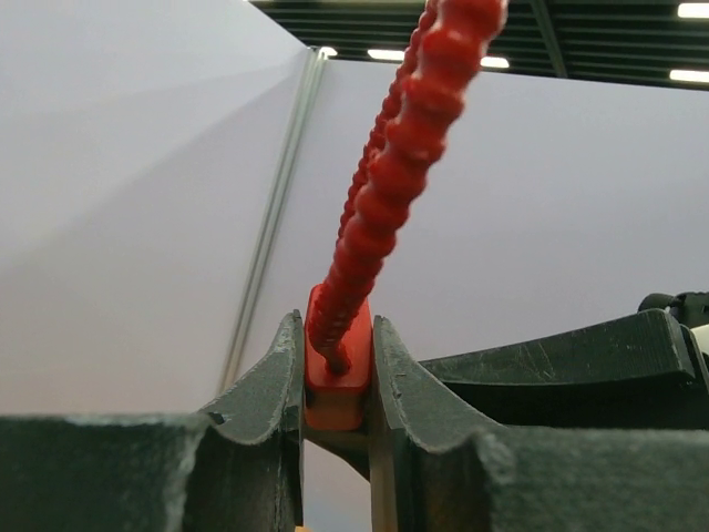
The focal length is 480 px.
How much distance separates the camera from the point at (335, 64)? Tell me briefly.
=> 1042mm, roughly.
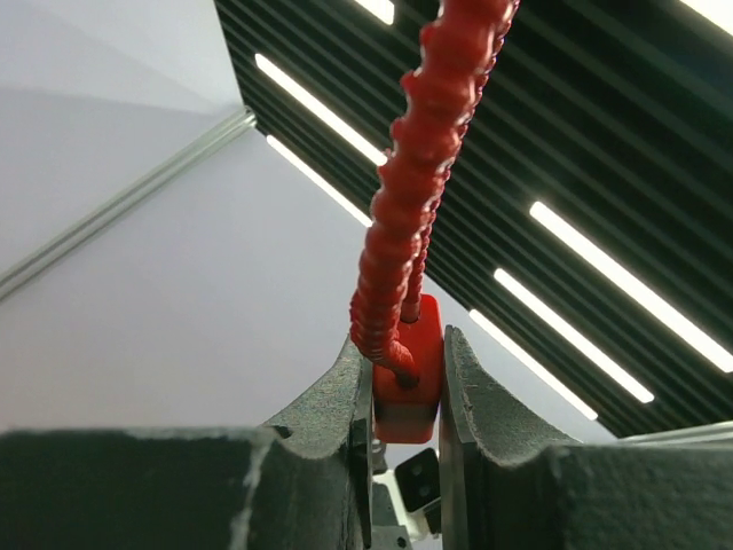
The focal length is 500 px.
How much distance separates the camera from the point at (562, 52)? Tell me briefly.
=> 1746mm, roughly.
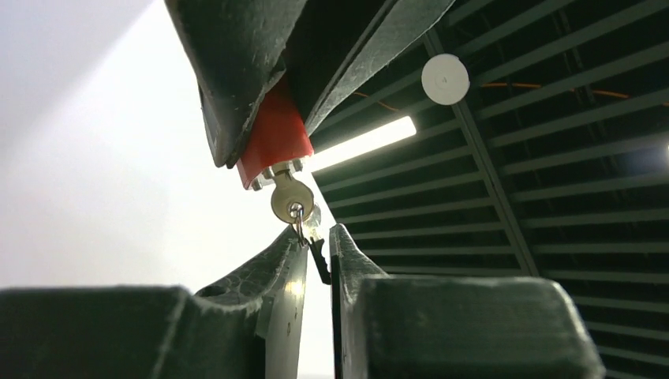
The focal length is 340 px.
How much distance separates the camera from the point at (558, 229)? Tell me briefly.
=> 1698mm, roughly.
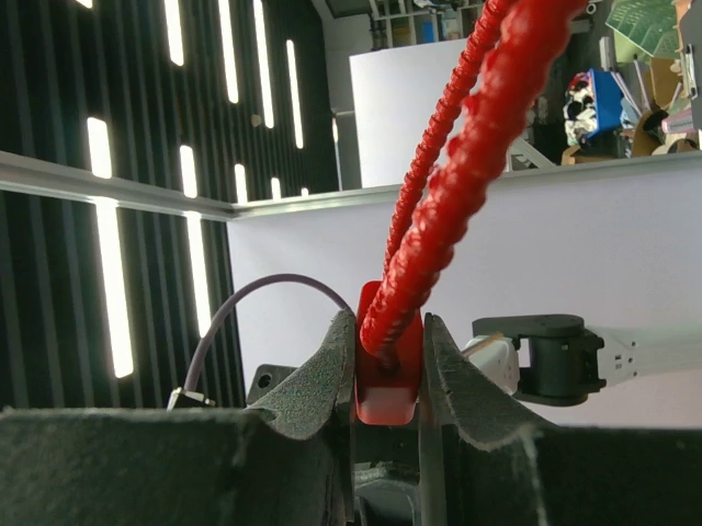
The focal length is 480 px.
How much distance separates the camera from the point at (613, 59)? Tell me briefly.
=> 3071mm, roughly.
